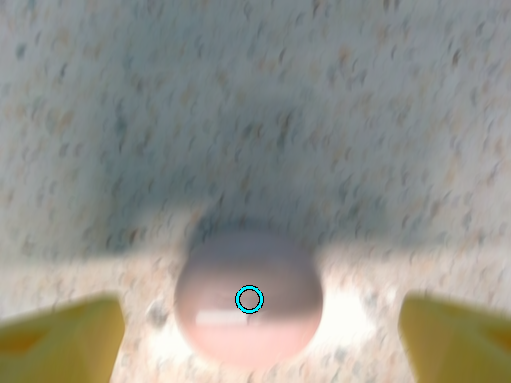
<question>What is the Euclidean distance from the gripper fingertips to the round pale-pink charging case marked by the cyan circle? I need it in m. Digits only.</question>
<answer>0.008</answer>
